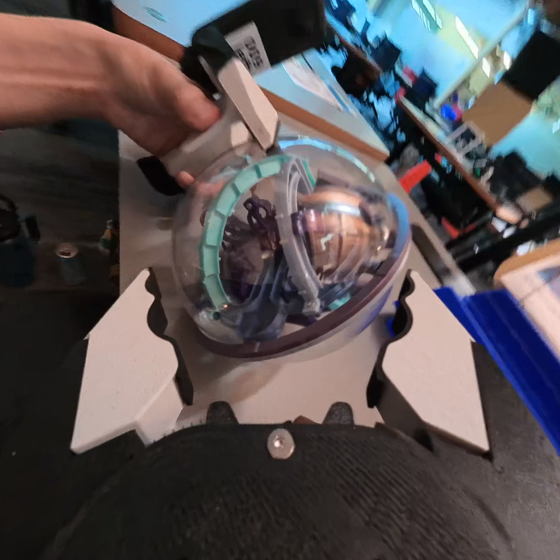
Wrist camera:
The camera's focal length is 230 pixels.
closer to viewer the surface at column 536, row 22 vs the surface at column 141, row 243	The surface at column 141, row 243.
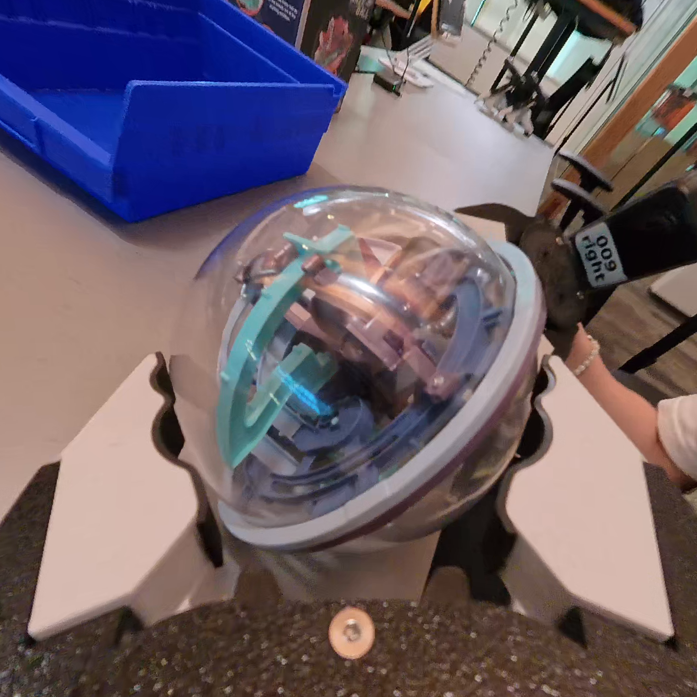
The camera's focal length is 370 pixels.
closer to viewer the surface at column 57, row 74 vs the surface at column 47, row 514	The surface at column 47, row 514.
